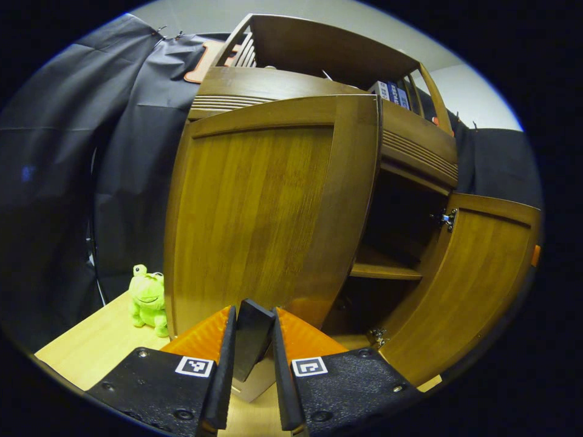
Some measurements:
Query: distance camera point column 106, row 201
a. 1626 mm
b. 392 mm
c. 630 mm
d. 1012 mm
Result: b. 392 mm
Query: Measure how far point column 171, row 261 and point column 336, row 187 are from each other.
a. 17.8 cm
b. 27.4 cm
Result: b. 27.4 cm
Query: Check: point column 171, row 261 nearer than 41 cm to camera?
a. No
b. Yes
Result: b. Yes
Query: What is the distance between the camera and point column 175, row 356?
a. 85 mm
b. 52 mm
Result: b. 52 mm
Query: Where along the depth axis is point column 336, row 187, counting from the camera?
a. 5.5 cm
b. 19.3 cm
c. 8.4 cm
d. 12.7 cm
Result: d. 12.7 cm
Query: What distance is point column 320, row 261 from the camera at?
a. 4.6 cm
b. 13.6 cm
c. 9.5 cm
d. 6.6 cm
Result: b. 13.6 cm
